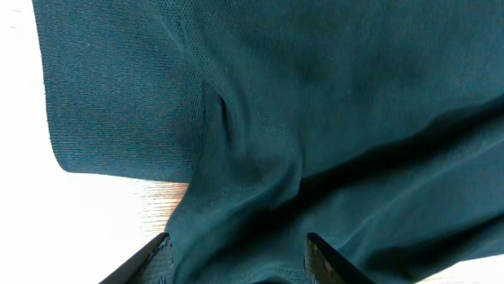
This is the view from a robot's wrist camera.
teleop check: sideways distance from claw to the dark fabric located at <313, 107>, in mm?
Roughly 40 millimeters right for the dark fabric located at <313, 107>.
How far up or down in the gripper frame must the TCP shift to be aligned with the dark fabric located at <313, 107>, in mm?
The up/down move of the end effector in its own frame that lines it up with the dark fabric located at <313, 107> is 29 millimeters up.
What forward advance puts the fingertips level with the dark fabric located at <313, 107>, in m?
The dark fabric located at <313, 107> is 0.070 meters ahead.
